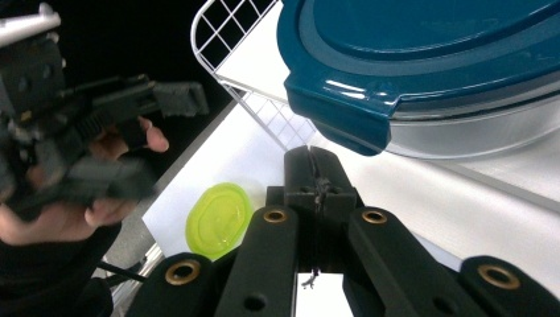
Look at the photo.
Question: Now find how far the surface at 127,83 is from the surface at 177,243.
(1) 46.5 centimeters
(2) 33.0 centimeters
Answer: (2)

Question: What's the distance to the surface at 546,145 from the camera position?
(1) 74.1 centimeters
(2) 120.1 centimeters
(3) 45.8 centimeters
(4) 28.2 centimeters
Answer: (4)

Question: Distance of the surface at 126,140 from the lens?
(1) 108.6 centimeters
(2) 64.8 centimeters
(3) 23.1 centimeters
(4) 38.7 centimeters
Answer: (3)

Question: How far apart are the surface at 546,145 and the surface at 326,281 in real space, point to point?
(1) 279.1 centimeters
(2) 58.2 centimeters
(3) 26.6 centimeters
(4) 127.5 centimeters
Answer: (3)

